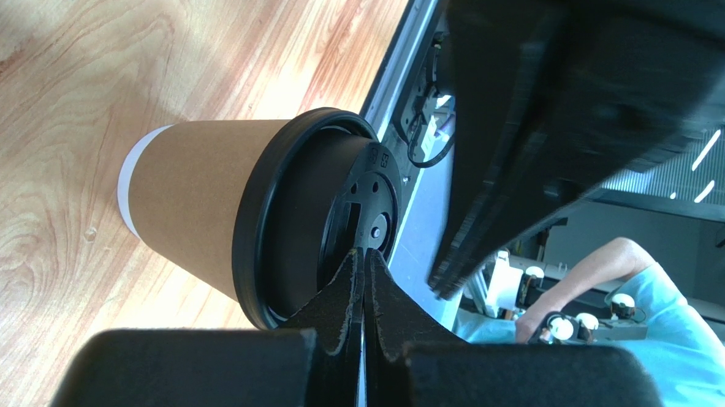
Q1. Is the spot at pixel (406,156) or is the black lid near (285,223) the farther one from the camera?
A1. spot at pixel (406,156)

Q2. Does the takeout coffee near (203,199) fall at a range of less than 7 cm from the camera?
A2. nope

Q3. Find the depth of the spot at pixel (502,194). Measure in cm. Number only.
A3. 11.5

Q4. So how far away from us is the spot at pixel (666,57) in this picture in cm? Number only.
A4. 6.4

Q5. Depth ordering question: the spot at pixel (677,7) in front of the spot at pixel (552,242) relative to the camera?
A5. yep

Q6. How far is the spot at pixel (15,267) from me, looking through this camera in cm? Number only.
A6. 14.3

Q7. What's the distance to the spot at pixel (182,135) from the camera position in cm? Number only.
A7. 16.1

